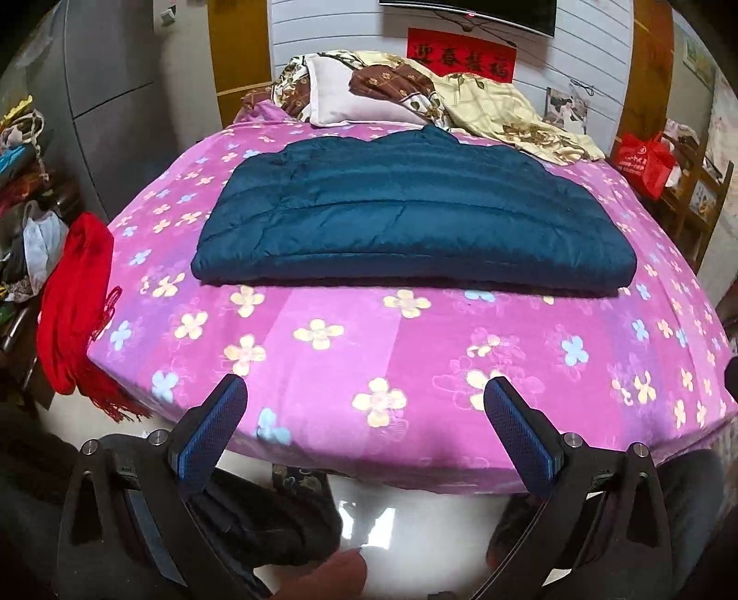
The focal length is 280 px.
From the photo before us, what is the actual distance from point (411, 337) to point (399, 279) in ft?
0.245

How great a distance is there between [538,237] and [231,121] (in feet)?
5.021

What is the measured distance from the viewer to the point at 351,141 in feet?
1.466

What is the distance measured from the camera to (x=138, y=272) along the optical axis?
317 millimetres

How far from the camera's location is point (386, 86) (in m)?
0.690

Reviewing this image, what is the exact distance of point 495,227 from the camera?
0.836 ft

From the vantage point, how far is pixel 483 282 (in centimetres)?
30.4

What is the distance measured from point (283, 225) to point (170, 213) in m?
0.327

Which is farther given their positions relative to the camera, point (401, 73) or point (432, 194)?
point (401, 73)

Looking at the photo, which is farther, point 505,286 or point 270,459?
point 505,286

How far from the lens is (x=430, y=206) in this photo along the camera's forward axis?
0.264 meters

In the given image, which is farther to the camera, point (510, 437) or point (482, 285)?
point (482, 285)

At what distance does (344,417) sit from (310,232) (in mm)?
171

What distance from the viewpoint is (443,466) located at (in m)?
0.184

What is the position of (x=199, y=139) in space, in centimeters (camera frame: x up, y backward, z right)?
(95.8, -125.4, -96.4)

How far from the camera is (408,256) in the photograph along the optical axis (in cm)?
26.6

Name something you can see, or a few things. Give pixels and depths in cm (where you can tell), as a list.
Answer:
- television (466, 11)
- bed (369, 350): 24.8 cm

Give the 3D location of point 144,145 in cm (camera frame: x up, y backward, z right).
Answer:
(73.1, -86.5, -101.7)
